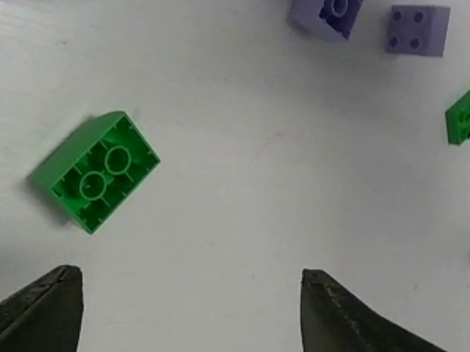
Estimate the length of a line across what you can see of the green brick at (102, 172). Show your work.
Physical span ~ 3.7 cm
Endpoints: (66, 138), (127, 196)
Apparent span = sqrt((127 - 66)**2 + (196 - 138)**2) = 84 px
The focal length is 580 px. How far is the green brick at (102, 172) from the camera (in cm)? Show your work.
Depth = focal length * physical span / apparent span = 580 * 3.7 / 84 = 25.5 cm
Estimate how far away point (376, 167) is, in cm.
41.9
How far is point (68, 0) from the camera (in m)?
0.246
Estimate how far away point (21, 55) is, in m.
0.240
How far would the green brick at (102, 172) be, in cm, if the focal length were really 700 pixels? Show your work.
Depth = focal length * physical span / apparent span = 700 * 3.7 / 84 = 30.8 cm
